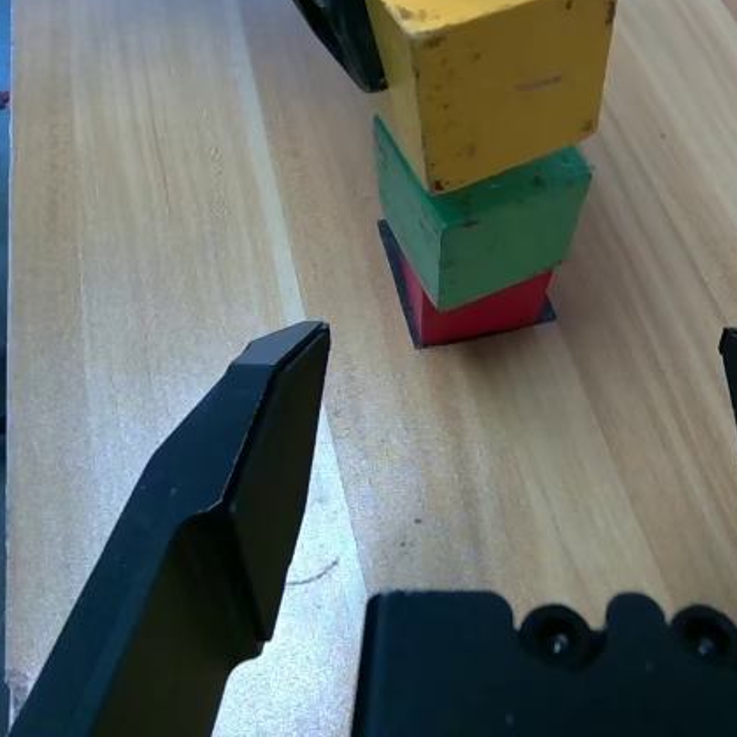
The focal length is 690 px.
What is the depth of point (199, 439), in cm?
8.5
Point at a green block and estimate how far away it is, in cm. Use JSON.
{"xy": [488, 230], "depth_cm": 16.2}
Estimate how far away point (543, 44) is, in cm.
12.2
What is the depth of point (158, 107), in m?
0.268
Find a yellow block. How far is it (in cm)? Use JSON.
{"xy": [481, 27], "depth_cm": 11.5}
